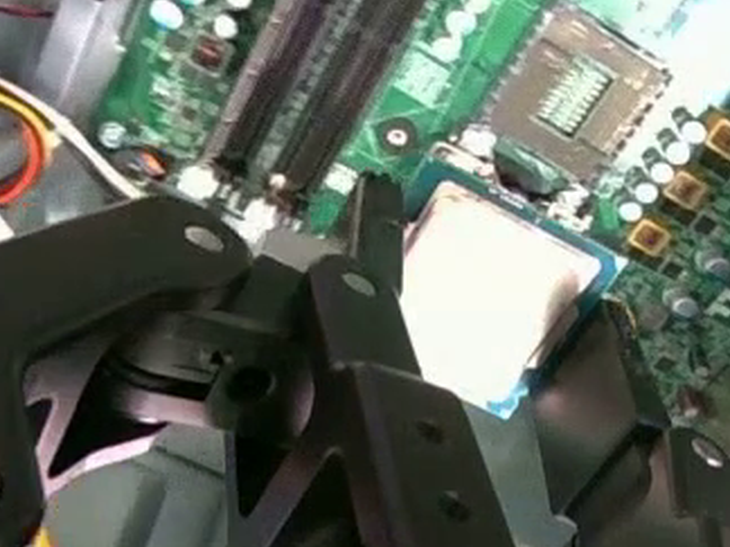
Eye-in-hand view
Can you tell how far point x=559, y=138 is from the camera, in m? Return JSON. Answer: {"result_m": 0.264}
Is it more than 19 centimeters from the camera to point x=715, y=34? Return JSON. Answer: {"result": true}
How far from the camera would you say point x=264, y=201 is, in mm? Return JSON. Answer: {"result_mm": 269}
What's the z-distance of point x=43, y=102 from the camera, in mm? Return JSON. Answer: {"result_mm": 277}
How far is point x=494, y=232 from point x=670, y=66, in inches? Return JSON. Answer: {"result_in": 5.5}
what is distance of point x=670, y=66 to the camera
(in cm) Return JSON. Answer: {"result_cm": 25.3}
